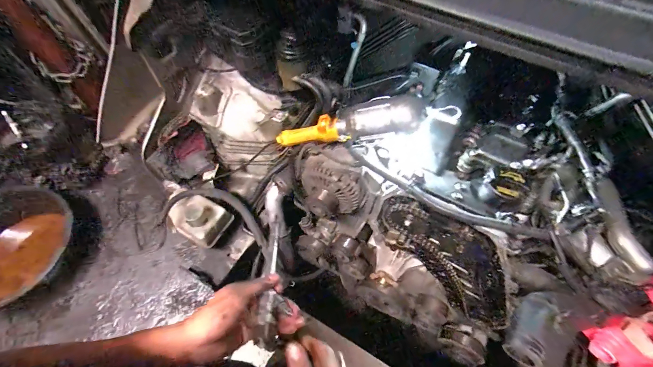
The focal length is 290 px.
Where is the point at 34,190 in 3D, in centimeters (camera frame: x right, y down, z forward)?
(-140.7, 3.2, 138.4)

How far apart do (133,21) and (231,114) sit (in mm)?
310

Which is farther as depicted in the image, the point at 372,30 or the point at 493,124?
the point at 372,30

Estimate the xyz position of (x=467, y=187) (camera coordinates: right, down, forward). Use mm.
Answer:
(240, 7, 490)

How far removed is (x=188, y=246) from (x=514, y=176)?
1463mm

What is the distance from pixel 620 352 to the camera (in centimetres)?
49.8

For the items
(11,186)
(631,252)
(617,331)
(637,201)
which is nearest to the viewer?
(631,252)

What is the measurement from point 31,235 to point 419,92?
1.845 meters

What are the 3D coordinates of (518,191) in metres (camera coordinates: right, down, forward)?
(0.299, 0.012, 0.447)

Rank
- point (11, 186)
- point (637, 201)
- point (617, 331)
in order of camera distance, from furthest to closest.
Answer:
point (11, 186), point (637, 201), point (617, 331)

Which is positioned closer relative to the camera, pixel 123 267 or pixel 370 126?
pixel 370 126

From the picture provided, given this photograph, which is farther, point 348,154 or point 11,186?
point 11,186

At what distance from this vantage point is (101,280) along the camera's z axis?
1349 millimetres

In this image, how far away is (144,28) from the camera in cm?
64.5

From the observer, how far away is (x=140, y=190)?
151.5cm

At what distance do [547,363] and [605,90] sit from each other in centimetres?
58.8

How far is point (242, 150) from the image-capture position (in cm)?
93.1

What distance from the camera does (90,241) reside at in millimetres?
1437

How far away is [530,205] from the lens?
1.796 ft

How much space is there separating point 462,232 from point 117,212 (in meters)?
1.647

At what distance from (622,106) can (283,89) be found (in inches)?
28.87

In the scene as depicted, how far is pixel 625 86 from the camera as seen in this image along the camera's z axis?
517 millimetres

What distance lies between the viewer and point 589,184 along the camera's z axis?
0.481m
